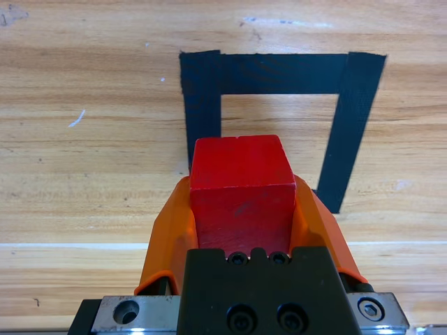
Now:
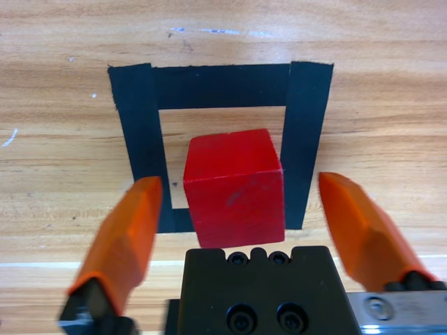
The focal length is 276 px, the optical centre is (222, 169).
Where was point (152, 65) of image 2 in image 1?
[221, 52]
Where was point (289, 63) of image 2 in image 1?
[347, 53]
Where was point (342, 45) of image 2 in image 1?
[396, 37]
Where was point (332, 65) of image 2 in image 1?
[385, 56]
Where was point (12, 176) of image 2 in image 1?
[73, 157]
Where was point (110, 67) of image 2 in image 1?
[181, 53]
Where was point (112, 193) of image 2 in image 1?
[166, 175]
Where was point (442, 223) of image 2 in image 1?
out of view
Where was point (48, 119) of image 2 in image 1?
[116, 101]
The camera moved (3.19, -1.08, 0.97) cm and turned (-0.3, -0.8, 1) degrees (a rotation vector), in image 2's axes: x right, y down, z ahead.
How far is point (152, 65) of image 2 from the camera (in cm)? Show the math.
Same point in image 1: (221, 52)
Lens distortion: small
Without the rotation = (221, 52) rotated by (0.3, 0.8, -1) degrees = (223, 50)
Shift in x = 223 - 152 = 71 px
Pixels from centre = 223 - 222 = 1 px
Depth = (focal length · move right - pixels from centre · move ahead) / shift = (276 · 3.19 - 1 · 0.97) / 71 = (880.44 - 0.97) / 71 = 879.47 / 71 = 12.4 cm
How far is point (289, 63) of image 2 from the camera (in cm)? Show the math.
Same point in image 1: (347, 53)
Lens distortion: small
Without the rotation = (347, 53) rotated by (0.3, 0.8, -1) degrees = (350, 48)
Shift in x = 350 - 289 = 61 px
Pixels from centre = 350 - 222 = 128 px
Depth = (focal length · move right - pixels from centre · move ahead) / shift = (276 · 3.19 - 128 · 0.97) / 61 = (880.44 - 124.16) / 61 = 756.28 / 61 = 12.4 cm
